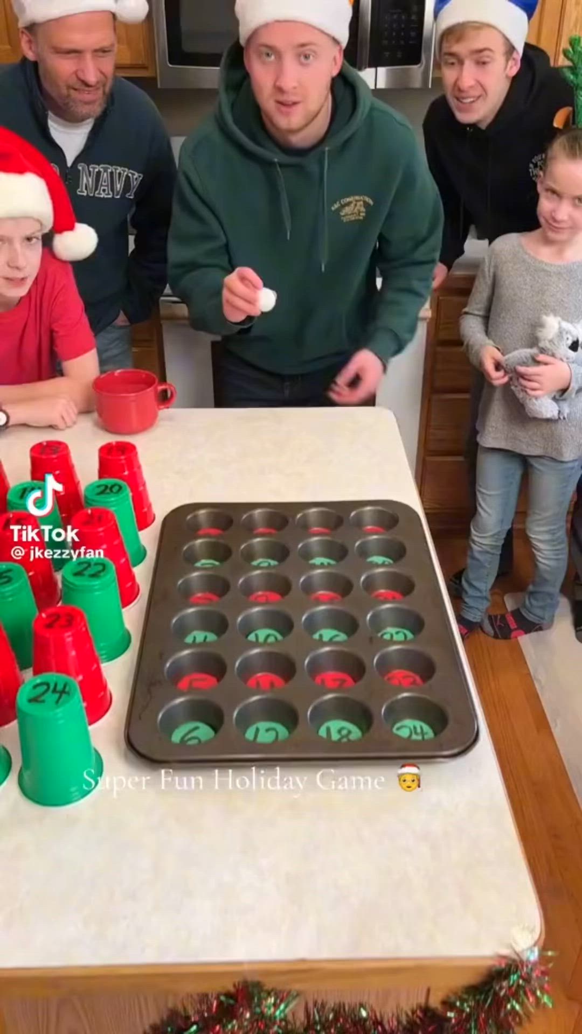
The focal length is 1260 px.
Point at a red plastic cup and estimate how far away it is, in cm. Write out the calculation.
Position in the image: (70, 656)
Edges: (44, 610), (105, 713)
Apparent size = √((105 - 44)² + (713 - 610)²) = 120 px
Actual size ≈ 12.4 cm
Distance from the camera = focal length × actual size / apparent size = 1260 × 12.4 / 120 = 130.2 cm
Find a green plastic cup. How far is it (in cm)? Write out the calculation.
Position in the image: (55, 742)
Edges: (46, 673), (63, 804)
Apparent size = √((63 - 46)² + (804 - 673)²) = 132 px
Actual size ≈ 13.0 cm
Distance from the camera = focal length × actual size / apparent size = 1260 × 13.0 / 132 = 124.1 cm
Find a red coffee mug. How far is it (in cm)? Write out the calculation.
Position in the image: (131, 400)
Edges: (95, 403), (175, 395)
Apparent size = √((175 - 95)² + (403 - 395)²) = 80 px
Actual size ≈ 11.9 cm
Distance from the camera = focal length × actual size / apparent size = 1260 × 11.9 / 80 = 187.4 cm
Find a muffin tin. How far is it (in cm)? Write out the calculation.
Position in the image: (296, 640)
Edges: (144, 634), (455, 646)
Apparent size = √((455 - 144)² + (646 - 634)²) = 311 px
Actual size ≈ 34.3 cm
Distance from the camera = focal length × actual size / apparent size = 1260 × 34.3 / 311 = 139.0 cm
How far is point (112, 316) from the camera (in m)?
2.539
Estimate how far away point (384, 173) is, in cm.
210.3
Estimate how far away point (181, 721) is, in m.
1.326
